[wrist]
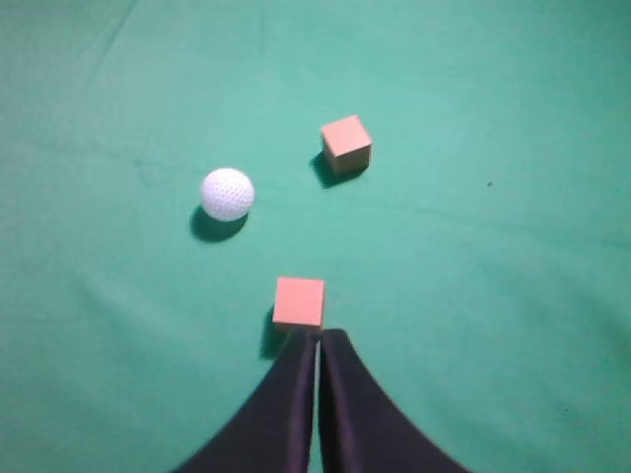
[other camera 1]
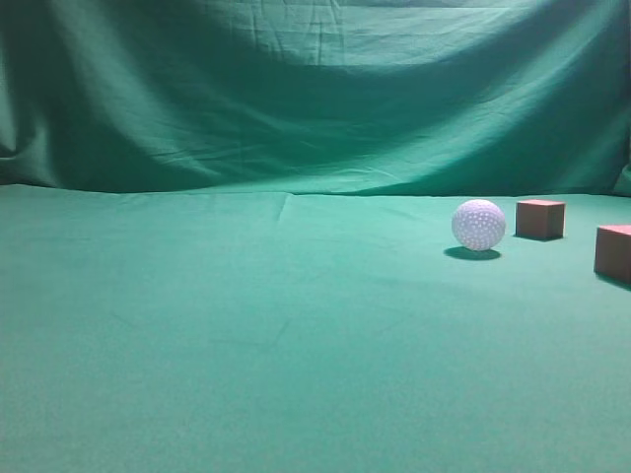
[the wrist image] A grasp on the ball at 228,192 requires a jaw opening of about four centimetres.
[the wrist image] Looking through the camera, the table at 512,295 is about thirty-four centimetres away.
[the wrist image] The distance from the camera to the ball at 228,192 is thirty-four centimetres.
